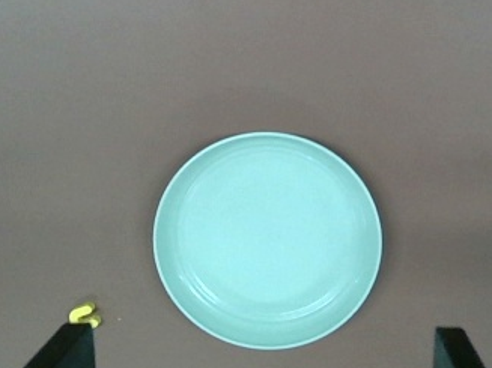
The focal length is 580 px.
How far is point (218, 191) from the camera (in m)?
0.517
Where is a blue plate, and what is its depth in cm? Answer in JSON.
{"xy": [268, 224], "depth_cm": 52.2}
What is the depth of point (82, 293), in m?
0.541
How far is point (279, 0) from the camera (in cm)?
49.1
